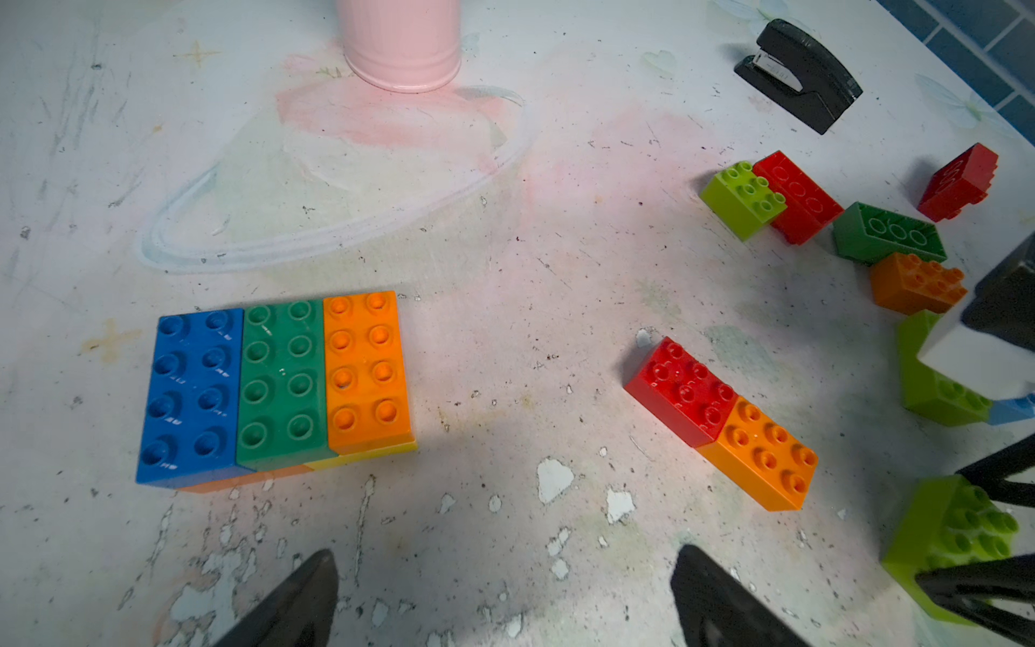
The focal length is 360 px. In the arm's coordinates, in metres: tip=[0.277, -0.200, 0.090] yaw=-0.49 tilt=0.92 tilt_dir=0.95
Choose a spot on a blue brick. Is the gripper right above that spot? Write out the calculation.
Blue brick: pixel (188, 443)
Spot straight below the gripper: (477, 542)
Gap right in the image ≈ -0.111 m
Gap up in the image ≈ 0.032 m
Image right, in the arm's axes = (cos(yaw), sin(yaw)) = (cos(-0.49), sin(-0.49)) = (0.882, -0.471)
Image up, in the arm's axes = (-sin(yaw), cos(yaw)) = (0.471, 0.882)
Move = gap right × image right + gap up × image up = -0.111 × (0.882, -0.471) + 0.032 × (0.471, 0.882) = (-0.083, 0.081) m
Target = tip + move = (0.277, -0.200) + (-0.083, 0.081) = (0.194, -0.119) m
Distance to move = √((-0.083)² + 0.081²) = 0.116 m
Lined up (within 0.02 m)? 0.116 ≥ 0.02, so no
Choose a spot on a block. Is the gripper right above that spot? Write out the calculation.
Block: pixel (763, 459)
Spot straight below the gripper: (477, 542)
Gap right in the image ≈ 0.137 m
Gap up in the image ≈ 0.034 m
Image right, in the arm's axes = (cos(yaw), sin(yaw)) = (cos(-0.49), sin(-0.49)) = (0.882, -0.471)
Image up, in the arm's axes = (-sin(yaw), cos(yaw)) = (0.471, 0.882)
Move = gap right × image right + gap up × image up = 0.137 × (0.882, -0.471) + 0.034 × (0.471, 0.882) = (0.137, -0.035) m
Target = tip + move = (0.277, -0.200) + (0.137, -0.035) = (0.414, -0.235) m
Distance to move = √(0.137² + (-0.035)²) = 0.141 m
Lined up (within 0.02 m)? 0.141 ≥ 0.02, so no
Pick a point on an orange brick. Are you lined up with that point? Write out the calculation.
Orange brick: pixel (914, 286)
Spot straight below the gripper: (477, 542)
Gap right in the image ≈ 0.289 m
Gap up in the image ≈ 0.143 m
Image right, in the arm's axes = (cos(yaw), sin(yaw)) = (cos(-0.49), sin(-0.49)) = (0.882, -0.471)
Image up, in the arm's axes = (-sin(yaw), cos(yaw)) = (0.471, 0.882)
Move = gap right × image right + gap up × image up = 0.289 × (0.882, -0.471) + 0.143 × (0.471, 0.882) = (0.322, -0.010) m
Target = tip + move = (0.277, -0.200) + (0.322, -0.010) = (0.599, -0.210) m
Distance to move = √(0.322² + (-0.010)²) = 0.322 m
Lined up (within 0.02 m)? 0.322 ≥ 0.02, so no
